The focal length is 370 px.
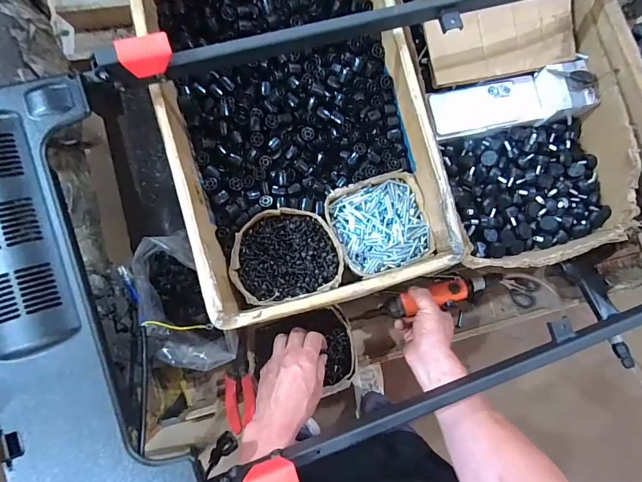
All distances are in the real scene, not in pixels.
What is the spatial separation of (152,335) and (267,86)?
0.41 m

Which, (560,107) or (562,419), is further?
(562,419)

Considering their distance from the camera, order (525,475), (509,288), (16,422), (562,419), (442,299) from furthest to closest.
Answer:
1. (562,419)
2. (509,288)
3. (442,299)
4. (16,422)
5. (525,475)

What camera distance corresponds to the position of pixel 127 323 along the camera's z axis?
0.56m

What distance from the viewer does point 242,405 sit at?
63.5 centimetres

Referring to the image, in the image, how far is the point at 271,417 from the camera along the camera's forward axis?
1.583ft

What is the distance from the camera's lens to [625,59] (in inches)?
21.60

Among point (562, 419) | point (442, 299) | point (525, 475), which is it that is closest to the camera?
point (525, 475)

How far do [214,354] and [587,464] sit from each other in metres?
1.39

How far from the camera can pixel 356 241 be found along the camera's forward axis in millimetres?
593

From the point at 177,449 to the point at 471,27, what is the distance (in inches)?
56.21

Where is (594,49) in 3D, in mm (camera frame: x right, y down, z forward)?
(474, -332, 587)

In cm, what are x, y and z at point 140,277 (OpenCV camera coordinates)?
(-25.2, 5.2, 55.4)

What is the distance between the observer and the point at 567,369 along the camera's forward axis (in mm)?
1278

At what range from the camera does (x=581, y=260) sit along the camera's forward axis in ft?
2.27

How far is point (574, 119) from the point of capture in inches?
25.13

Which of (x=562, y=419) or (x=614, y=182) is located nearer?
(x=614, y=182)

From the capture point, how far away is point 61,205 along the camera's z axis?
432 mm

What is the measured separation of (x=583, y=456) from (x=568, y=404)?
0.17 m

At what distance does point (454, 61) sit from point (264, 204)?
0.40m

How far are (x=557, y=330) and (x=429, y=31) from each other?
1.640ft

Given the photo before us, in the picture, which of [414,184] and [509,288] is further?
[509,288]

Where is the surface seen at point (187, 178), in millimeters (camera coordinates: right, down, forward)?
(-169, -80, 497)
